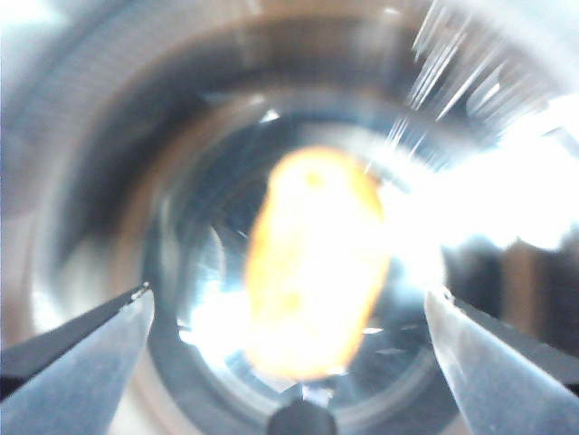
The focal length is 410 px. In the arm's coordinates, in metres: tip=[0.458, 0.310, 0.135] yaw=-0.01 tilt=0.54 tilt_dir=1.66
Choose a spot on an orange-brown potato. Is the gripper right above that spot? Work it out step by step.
Orange-brown potato: at (312, 273)
Spot straight below the gripper: (299, 293)
Offset right in the picture ≈ 0.005 m
Offset up in the picture ≈ 0.007 m
Picture right, in the arm's axes = (cos(yaw), sin(yaw)) = (cos(-0.01), sin(-0.01)) = (1.000, -0.010)
Picture up, in the arm's axes = (-sin(yaw), cos(yaw)) = (0.010, 1.000)
Move = offset right × picture right + offset up × picture up = 0.005 × (1.000, -0.010) + 0.007 × (0.010, 1.000) = (0.005, 0.007) m
Goal = tip + move = (0.458, 0.310) + (0.005, 0.007) = (0.463, 0.317) m
Distance to move = √(0.005² + 0.007²) = 0.009 m
Lined up (within 0.02 m)? 0.009 < 0.02, so yes
